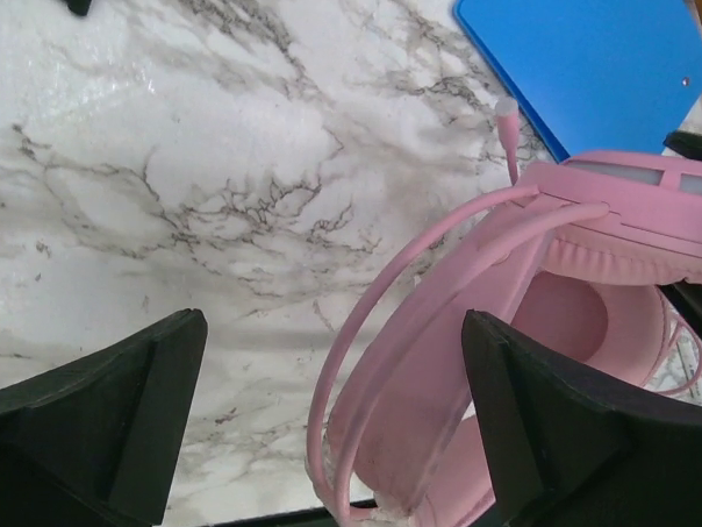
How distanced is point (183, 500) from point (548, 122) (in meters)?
0.35

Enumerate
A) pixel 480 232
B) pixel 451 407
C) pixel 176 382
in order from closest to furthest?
pixel 176 382
pixel 451 407
pixel 480 232

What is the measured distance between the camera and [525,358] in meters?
0.10

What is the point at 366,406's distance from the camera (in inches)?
5.89

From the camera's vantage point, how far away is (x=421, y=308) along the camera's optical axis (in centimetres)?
15.7

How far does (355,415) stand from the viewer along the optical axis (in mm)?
151

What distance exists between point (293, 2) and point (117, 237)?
152 millimetres

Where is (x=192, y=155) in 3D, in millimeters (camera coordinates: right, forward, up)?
(-81, 234, 55)

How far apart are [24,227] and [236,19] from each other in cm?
14.2

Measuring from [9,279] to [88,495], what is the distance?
0.17 metres

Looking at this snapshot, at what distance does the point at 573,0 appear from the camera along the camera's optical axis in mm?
316

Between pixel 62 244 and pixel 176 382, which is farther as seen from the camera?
pixel 62 244

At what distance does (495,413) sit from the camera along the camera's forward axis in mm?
116

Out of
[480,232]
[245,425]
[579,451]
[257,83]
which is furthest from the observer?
[245,425]

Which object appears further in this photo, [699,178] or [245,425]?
[245,425]

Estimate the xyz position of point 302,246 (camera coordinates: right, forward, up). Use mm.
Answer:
(-29, 275, 10)

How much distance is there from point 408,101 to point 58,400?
0.26 m

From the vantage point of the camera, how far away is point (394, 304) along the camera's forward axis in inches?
12.47

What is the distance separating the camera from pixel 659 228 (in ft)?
0.50

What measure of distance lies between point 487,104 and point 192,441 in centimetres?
29.1

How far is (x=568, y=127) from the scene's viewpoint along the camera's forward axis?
1.102ft

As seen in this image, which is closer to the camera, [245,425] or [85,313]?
[85,313]

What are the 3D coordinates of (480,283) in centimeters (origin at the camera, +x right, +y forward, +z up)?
(4.5, 15.7, -0.7)
